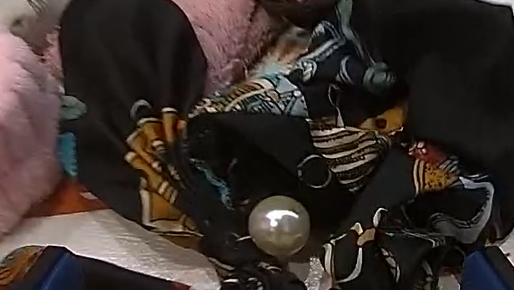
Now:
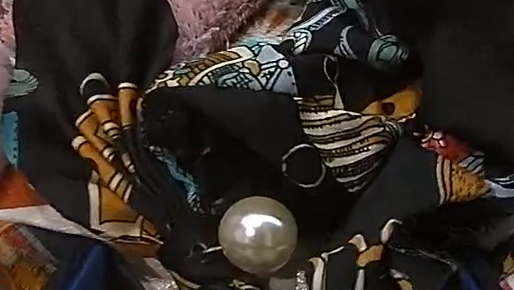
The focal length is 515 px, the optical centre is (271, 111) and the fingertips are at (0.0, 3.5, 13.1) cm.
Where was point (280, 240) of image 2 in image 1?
[297, 229]
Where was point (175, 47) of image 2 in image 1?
[206, 76]
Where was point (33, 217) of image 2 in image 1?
[88, 221]
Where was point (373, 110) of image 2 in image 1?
[368, 125]
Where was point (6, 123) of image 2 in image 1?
[64, 142]
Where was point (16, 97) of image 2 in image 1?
[69, 120]
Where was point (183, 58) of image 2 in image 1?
[214, 87]
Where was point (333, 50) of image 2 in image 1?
[335, 78]
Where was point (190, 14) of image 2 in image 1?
[215, 48]
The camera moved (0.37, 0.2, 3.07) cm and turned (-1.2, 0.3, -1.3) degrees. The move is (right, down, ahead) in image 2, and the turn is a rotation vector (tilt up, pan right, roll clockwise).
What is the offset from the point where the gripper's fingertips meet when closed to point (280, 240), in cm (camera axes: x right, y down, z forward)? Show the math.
Match in image 1: (297, 229)
Lens distortion: small
Corrected for the turn = (297, 229) rotated by (1.2, -0.3, 1.3) degrees = (292, 218)
Disparity in y = 218 - 240 = -22 px
Pixels from centre = 218 - 111 = 107 px
Depth = (focal length · move down - pixels from centre · move ahead) / disparity = (515 · 0.2 - 107 · 3.07) / (-22) = (103 - 328.49) / (-22) = -225.49 / (-22) = 10.2 cm
Right of the camera = (x - centre x) · depth / focal length = (280 - 271) · 10.2 / 515 = 0.2 cm
Down from the camera = (y - centre y) · depth / focal length = (240 - 111) · 10.2 / 515 = 2.6 cm
Offset = (right, down, depth) - fingertips = (0.2, 2.6, 10.2) - (0.0, 3.5, 13.1) = (0.2, -0.9, -2.9) cm
Would closing now pinch that exact spot? maybe
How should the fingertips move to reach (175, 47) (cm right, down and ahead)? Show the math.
Match in image 1: (206, 76)
Lens distortion: small
Corrected for the turn = (206, 76) rotated by (1.2, -0.3, 1.3) degrees = (204, 64)
Disparity in x = 204 - 175 = 29 px
Pixels from centre = 204 - 271 = -67 px
Depth = (focal length · move right - pixels from centre · move ahead) / disparity = (515 · 0.37 - (-67) · 3.07) / 29 = (190.55 - (-205.69)) / 29 = 396.24 / 29 = 13.7 cm
Right of the camera = (x - centre x) · depth / focal length = (175 - 271) · 13.7 / 515 = -2.6 cm
Down from the camera = (y - centre y) · depth / focal length = (47 - 111) · 13.7 / 515 = -1.7 cm
Offset = (right, down, depth) - fingertips = (-2.6, -1.7, 13.7) - (0.0, 3.5, 13.1) = (-2.6, -5.2, 0.6) cm
Would closing now pinch that exact spot? no
